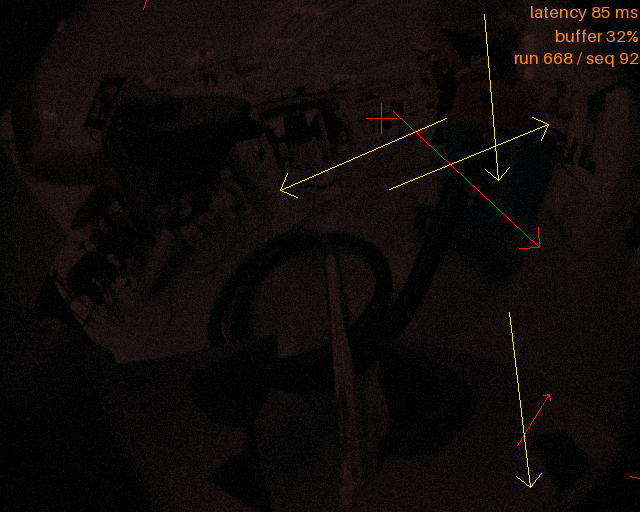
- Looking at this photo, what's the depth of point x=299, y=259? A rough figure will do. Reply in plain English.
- The range from the camera to point x=299, y=259 is 55 cm.
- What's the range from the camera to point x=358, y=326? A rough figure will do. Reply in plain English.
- The range from the camera to point x=358, y=326 is 29 cm.
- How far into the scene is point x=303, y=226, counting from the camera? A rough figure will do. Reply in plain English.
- The camera is separated from point x=303, y=226 by 72 cm.
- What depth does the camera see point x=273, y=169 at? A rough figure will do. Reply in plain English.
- In camera coordinates, point x=273, y=169 has a depth of 157 cm.
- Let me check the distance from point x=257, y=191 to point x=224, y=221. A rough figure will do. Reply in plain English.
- In the real scene, point x=257, y=191 and point x=224, y=221 are separated by 54 cm, point to point.
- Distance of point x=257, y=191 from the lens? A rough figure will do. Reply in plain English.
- Point x=257, y=191 appears at a camera distance of 146 cm.
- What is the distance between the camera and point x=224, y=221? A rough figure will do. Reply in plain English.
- In camera coordinates, point x=224, y=221 has a depth of 109 cm.
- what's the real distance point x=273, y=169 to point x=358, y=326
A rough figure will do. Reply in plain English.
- Taking depth into account, point x=273, y=169 and point x=358, y=326 are 177 cm apart.
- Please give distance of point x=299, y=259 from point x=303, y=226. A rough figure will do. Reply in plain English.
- The estimated distance from point x=303, y=226 to point x=299, y=259 is 23 cm.
